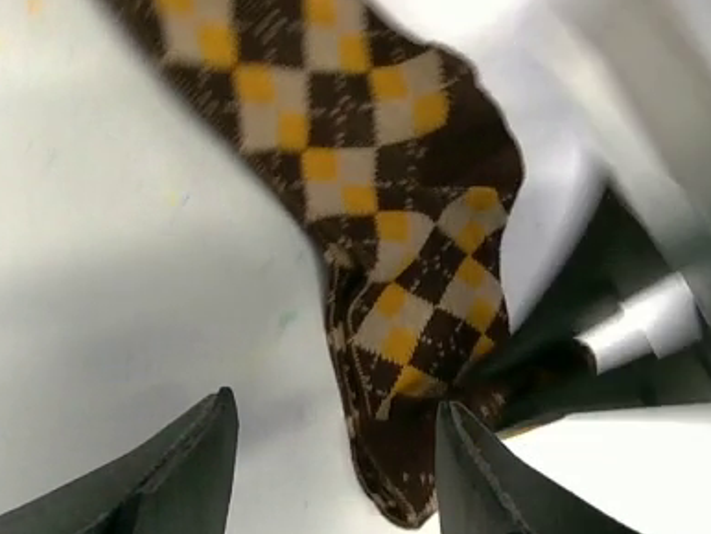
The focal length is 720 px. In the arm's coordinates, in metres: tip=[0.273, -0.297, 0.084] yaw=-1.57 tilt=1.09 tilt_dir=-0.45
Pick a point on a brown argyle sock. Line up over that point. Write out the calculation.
Brown argyle sock: at (372, 131)
Where the gripper would land: (182, 396)
Offset right in the picture ≈ 0.057 m
Offset up in the picture ≈ 0.085 m
Picture right, in the arm's axes = (cos(yaw), sin(yaw)) = (cos(-1.57), sin(-1.57)) = (0.001, -1.000)
Picture up, in the arm's axes = (-sin(yaw), cos(yaw)) = (1.000, 0.001)
Move = offset right · picture right + offset up · picture up = 0.057 · (0.001, -1.000) + 0.085 · (1.000, 0.001) = (0.085, -0.057) m
Target = tip + move = (0.273, -0.297) + (0.085, -0.057) = (0.358, -0.354) m
Length of the move = √(0.085² + (-0.057)²) = 0.102 m
Lined up to begin with (within 0.02 m)? 0.102 ≥ 0.02, so no
